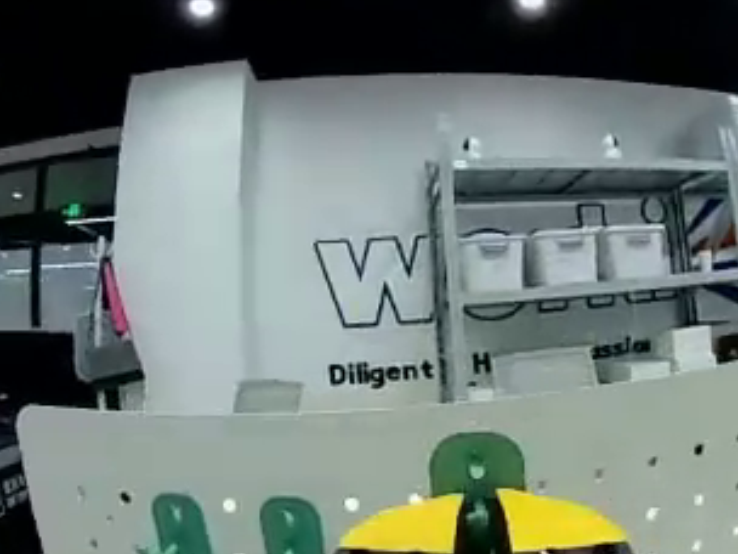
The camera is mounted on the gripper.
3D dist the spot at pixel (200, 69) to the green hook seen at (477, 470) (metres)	2.84
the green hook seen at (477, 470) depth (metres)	0.13
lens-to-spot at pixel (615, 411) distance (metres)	0.19
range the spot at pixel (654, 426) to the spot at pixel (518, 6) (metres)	2.90
